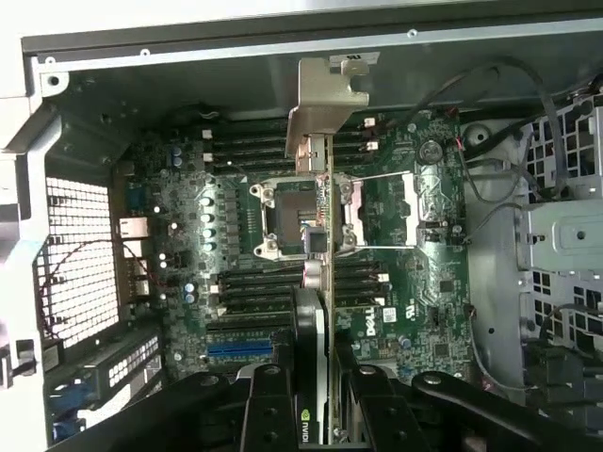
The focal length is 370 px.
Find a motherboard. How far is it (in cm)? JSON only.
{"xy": [239, 223], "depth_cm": 34.0}
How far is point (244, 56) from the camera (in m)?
0.192
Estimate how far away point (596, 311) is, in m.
0.267
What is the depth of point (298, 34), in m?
0.190
